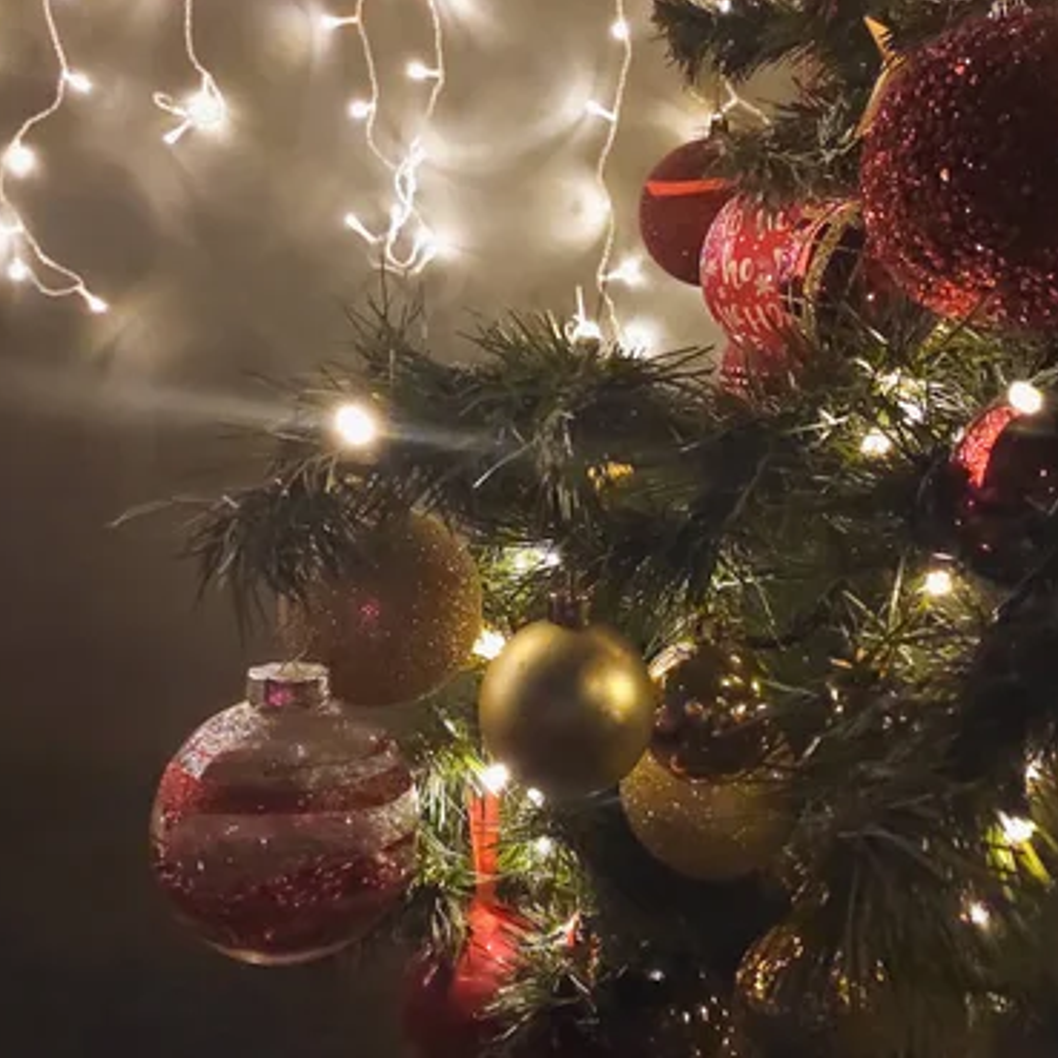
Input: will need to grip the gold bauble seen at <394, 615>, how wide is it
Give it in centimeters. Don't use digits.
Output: six centimetres
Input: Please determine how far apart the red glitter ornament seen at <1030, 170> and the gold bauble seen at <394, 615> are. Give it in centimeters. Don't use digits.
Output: twenty-five centimetres
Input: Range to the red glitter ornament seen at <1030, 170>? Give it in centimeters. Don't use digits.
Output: sixty centimetres
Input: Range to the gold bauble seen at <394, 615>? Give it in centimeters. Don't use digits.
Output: seventy-three centimetres
